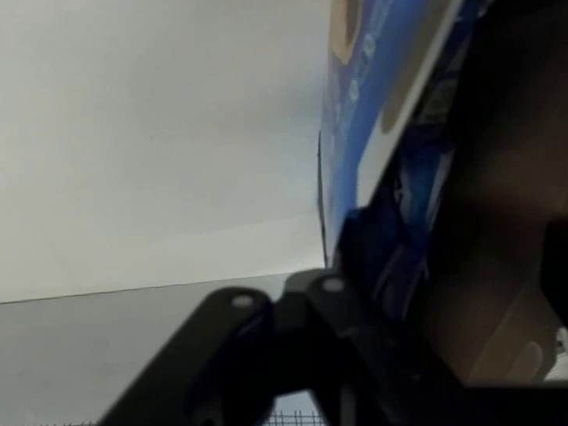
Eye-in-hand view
Operator: Let me check the distance from the spot at (1, 351) to the spot at (76, 332).
a: 20 mm
b: 35 mm
Robot: b
Operator: Let me check the distance from the spot at (189, 96) to the spot at (103, 245).
a: 106 mm
b: 456 mm
c: 220 mm
d: 51 mm
Robot: a
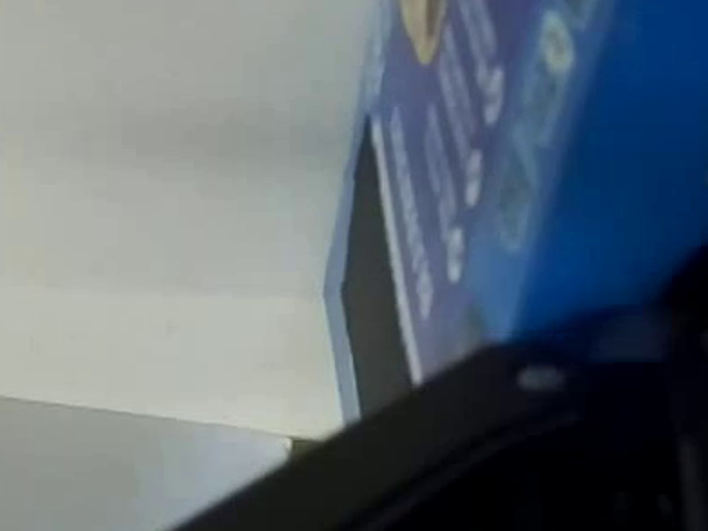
Operator: Let me check the distance from the spot at (363, 473) to the spot at (201, 93).
a: 180 mm
b: 333 mm
c: 97 mm
d: 52 mm
Robot: a
Operator: Let me check the distance from the spot at (218, 390) to the spot at (210, 430).
Robot: 12 mm
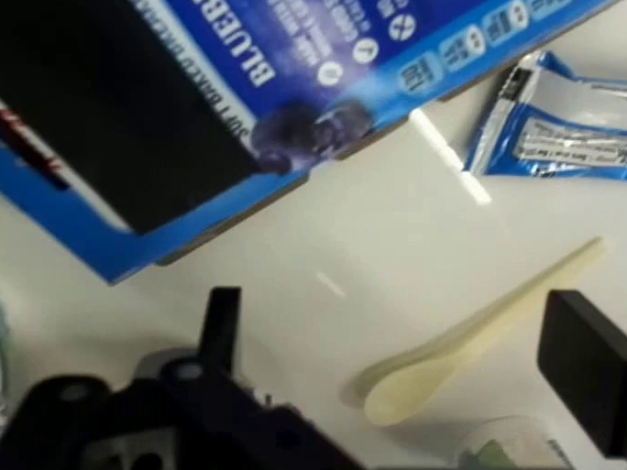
Operator: Let me check the distance from the spot at (38, 272) to the spot at (298, 398).
a: 231 mm
b: 149 mm
Robot: b
Operator: Let me check the distance from the spot at (460, 453) to the spot at (291, 392).
a: 194 mm
b: 125 mm
Robot: b
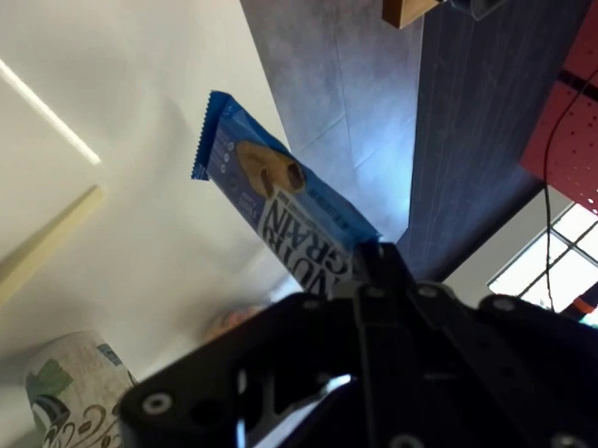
Operator: Let me check the distance from the spot at (502, 65) to the spot at (597, 24).
a: 2587 mm
b: 1494 mm
c: 863 mm
Robot: c
Operator: Let me check the distance from the spot at (354, 127) to the spot at (455, 325).
a: 558 mm
b: 2238 mm
c: 886 mm
d: 1408 mm
Robot: d
